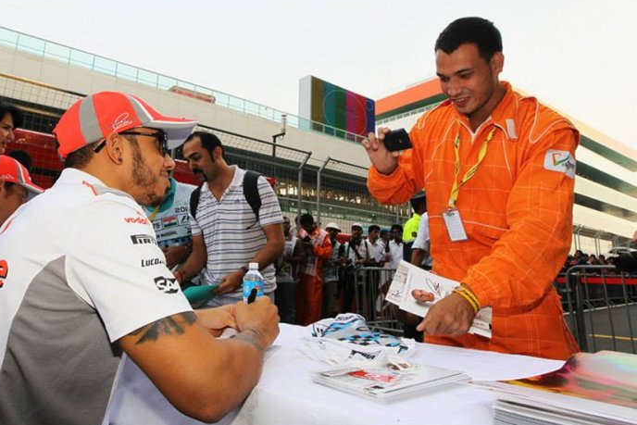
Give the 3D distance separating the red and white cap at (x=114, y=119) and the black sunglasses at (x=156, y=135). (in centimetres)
8.0cm

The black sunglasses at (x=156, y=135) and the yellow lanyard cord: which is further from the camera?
The yellow lanyard cord

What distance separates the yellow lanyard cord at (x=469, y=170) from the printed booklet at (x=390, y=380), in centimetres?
60.8cm

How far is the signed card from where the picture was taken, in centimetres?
95.9cm

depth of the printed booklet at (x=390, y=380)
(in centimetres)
73.4cm

